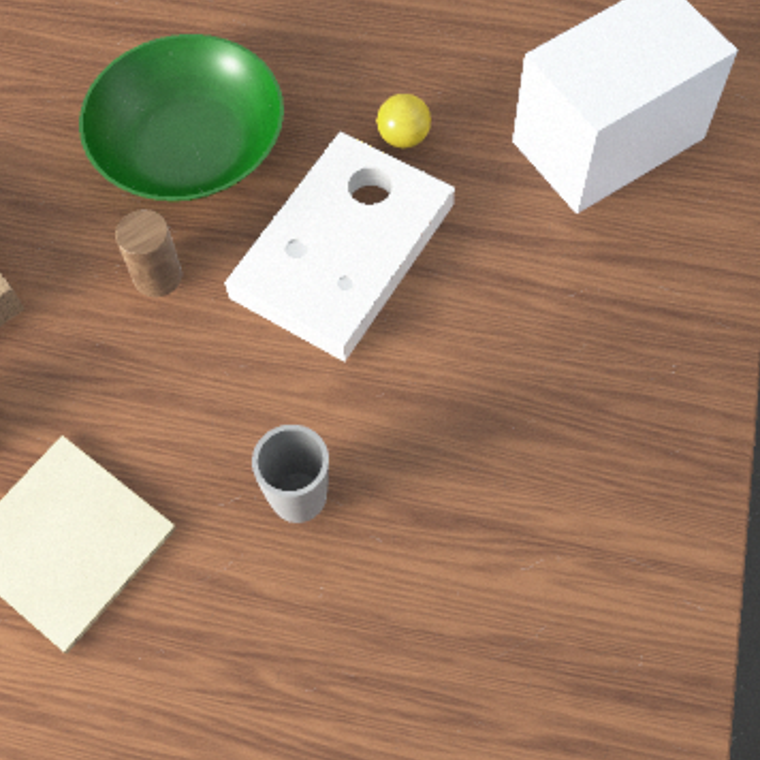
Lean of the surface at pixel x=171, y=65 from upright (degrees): 44
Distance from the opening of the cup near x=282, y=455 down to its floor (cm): 6.3
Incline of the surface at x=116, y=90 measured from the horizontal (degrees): 50
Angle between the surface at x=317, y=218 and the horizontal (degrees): 0
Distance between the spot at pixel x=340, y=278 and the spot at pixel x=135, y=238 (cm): 14.2
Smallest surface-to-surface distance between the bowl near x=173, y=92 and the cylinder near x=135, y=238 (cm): 2.4
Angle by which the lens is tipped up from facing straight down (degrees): 25
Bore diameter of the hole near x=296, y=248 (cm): 1.6
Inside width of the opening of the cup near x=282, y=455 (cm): 4.0
